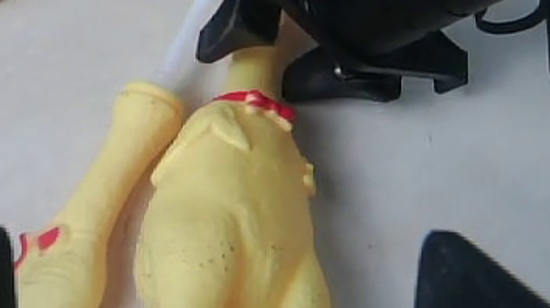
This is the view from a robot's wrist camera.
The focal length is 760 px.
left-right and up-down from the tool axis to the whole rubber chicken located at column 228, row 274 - Right by 6 millimeters and down by 116 millimeters
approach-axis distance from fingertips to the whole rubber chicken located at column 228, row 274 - 168 millimeters
